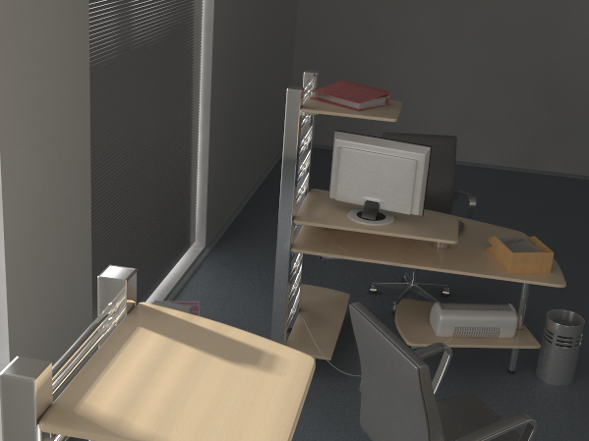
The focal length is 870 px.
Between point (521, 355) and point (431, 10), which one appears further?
point (431, 10)

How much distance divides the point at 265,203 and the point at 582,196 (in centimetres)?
304

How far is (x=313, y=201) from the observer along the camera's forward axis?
4.74m

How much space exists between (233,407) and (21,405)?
0.41 meters

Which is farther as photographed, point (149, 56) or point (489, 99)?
point (489, 99)

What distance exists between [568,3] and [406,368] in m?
6.24

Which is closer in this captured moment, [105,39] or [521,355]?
[105,39]

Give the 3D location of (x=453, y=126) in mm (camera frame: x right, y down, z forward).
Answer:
(1603, -950, 8733)

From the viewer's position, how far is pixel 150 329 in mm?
2037

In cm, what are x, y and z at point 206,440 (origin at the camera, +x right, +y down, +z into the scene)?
(-17, 41, 165)

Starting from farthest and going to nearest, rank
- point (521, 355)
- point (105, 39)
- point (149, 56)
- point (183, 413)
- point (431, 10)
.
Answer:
point (431, 10)
point (521, 355)
point (149, 56)
point (105, 39)
point (183, 413)

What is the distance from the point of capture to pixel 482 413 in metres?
3.50

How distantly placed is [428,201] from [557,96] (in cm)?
342

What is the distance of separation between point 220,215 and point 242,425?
492 centimetres

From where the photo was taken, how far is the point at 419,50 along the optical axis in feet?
28.0

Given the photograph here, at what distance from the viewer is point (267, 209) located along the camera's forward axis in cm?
719

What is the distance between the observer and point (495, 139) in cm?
870

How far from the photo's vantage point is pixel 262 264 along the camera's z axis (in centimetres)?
612

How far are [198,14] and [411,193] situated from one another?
6.67 ft

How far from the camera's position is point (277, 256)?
179 inches

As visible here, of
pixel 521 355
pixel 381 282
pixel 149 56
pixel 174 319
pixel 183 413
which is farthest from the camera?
pixel 381 282

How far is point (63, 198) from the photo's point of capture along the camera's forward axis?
373 centimetres

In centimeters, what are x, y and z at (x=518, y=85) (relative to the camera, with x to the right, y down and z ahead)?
(220, -132, 849)
